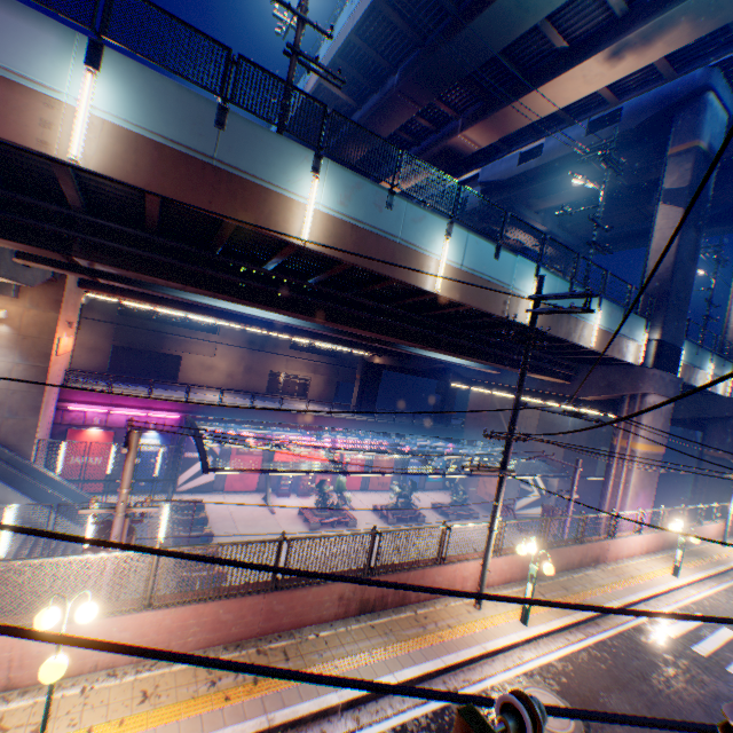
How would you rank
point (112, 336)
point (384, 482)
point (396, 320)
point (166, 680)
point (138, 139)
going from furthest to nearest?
point (112, 336) > point (384, 482) > point (396, 320) > point (138, 139) > point (166, 680)

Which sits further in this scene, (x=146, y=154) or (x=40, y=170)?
(x=40, y=170)

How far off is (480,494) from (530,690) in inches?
1264

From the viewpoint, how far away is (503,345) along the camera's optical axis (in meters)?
19.3

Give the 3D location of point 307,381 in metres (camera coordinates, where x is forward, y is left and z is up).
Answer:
(55.19, 8.88, -2.33)

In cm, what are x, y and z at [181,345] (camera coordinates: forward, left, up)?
(4625, 2334, 267)

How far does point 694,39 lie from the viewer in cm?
1594

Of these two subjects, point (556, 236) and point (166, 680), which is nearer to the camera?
point (166, 680)

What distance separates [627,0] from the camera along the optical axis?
640 inches

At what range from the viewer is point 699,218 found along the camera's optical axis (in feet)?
68.8

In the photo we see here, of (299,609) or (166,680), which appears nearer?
(166,680)

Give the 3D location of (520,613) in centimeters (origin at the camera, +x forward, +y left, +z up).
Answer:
(1059, -445, -713)

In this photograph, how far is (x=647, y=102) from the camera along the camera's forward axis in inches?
864

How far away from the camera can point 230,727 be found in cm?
614

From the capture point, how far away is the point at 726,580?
56.1 ft

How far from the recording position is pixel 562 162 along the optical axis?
26844 mm

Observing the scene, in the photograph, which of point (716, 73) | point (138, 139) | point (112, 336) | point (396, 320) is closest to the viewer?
point (138, 139)

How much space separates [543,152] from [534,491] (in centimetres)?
2850

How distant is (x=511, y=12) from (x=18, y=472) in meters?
31.9

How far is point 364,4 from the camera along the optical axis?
1933 cm

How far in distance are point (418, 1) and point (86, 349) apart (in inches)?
1741

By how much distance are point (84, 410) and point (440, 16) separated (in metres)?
31.6

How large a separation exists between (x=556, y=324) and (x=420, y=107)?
54.9 ft
